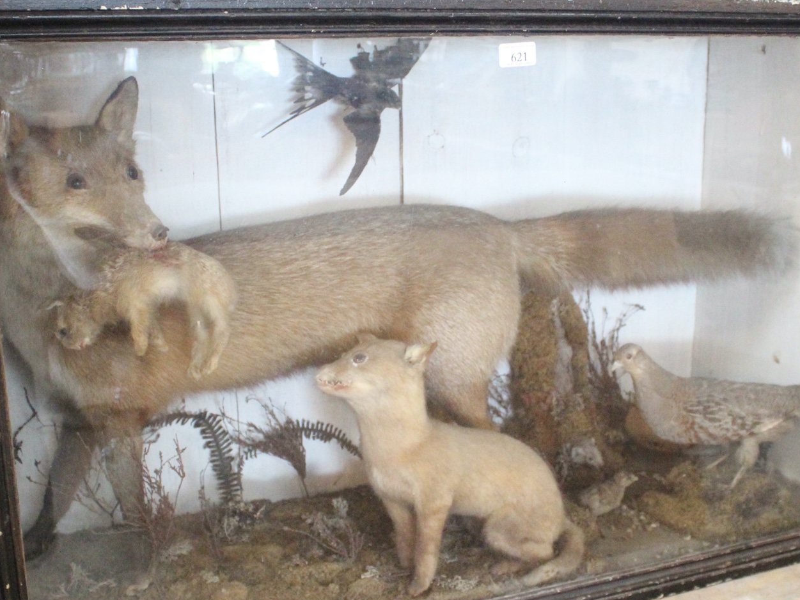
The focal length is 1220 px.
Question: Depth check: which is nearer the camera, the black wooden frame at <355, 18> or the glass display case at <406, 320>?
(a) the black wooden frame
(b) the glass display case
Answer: a

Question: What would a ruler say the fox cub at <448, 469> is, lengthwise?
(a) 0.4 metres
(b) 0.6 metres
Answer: a

